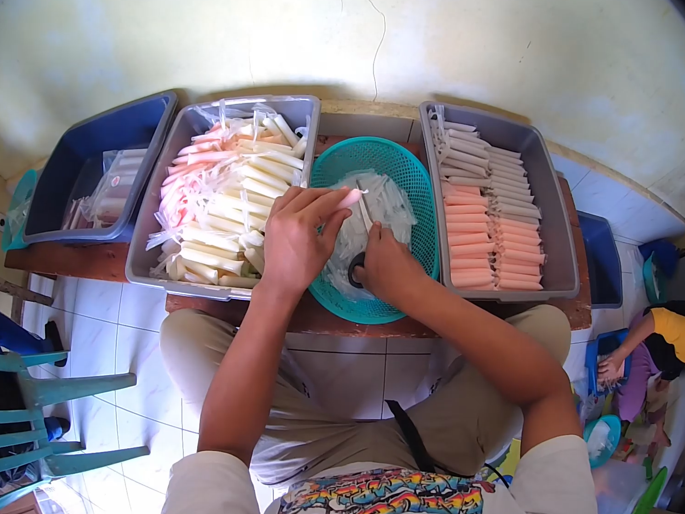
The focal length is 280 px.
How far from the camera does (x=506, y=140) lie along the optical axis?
539mm

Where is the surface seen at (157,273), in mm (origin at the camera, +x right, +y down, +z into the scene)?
(-322, 25, 414)

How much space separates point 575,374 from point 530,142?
2.986 feet

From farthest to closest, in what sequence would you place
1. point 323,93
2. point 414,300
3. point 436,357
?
point 436,357 → point 323,93 → point 414,300

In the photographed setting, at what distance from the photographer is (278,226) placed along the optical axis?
1.007ft

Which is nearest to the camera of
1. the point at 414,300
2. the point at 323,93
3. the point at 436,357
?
the point at 414,300

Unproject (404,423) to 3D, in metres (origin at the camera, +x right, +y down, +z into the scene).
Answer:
(0.123, 0.316, 0.464)

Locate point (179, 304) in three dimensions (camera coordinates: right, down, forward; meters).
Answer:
(-0.318, 0.089, 0.481)

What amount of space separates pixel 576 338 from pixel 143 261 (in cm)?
139.8

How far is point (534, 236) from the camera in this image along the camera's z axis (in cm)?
50.3

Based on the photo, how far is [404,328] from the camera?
0.485 metres

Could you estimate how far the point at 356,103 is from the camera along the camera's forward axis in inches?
22.69

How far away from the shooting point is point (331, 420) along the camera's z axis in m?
0.438

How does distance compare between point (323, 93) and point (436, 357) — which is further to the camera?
point (436, 357)

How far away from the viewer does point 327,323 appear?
1.642ft

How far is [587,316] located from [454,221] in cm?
47.1

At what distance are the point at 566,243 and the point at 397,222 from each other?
355mm

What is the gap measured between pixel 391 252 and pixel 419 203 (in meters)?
0.148

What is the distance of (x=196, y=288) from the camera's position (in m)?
0.368

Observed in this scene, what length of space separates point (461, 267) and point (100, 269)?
2.637 ft

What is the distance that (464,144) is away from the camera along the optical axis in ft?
1.629

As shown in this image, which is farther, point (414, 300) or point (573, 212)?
point (573, 212)
